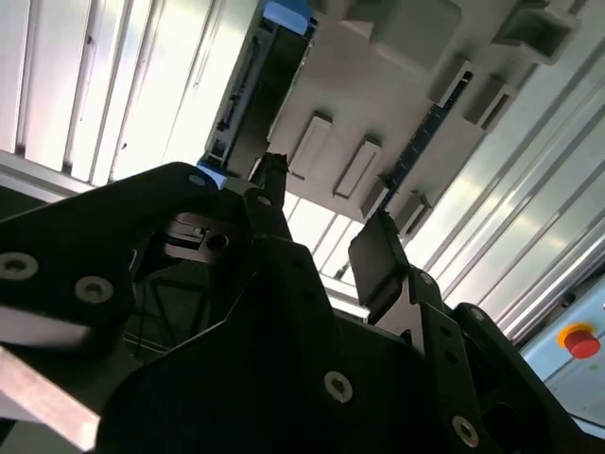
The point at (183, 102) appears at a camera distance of 12.2 inches.
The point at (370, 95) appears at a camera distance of 11.8 inches.
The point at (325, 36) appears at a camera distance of 10.9 inches.
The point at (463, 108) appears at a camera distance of 12.0 inches.
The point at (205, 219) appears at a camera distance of 3.9 inches.
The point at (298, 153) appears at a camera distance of 12.4 inches.
